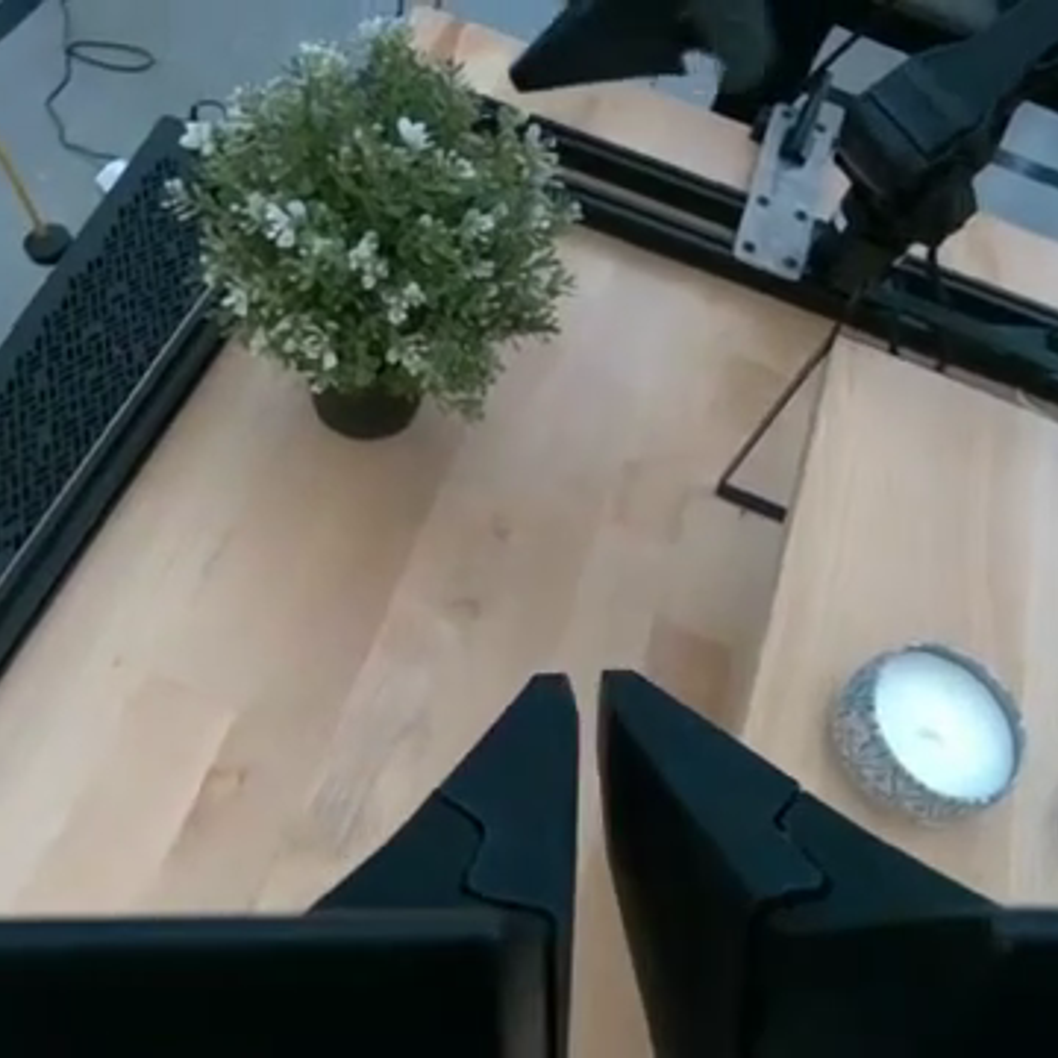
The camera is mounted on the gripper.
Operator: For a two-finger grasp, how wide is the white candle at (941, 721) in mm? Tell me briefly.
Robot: Best guess: 57 millimeters.
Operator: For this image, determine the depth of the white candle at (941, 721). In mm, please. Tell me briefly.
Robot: Maybe 334 millimeters.
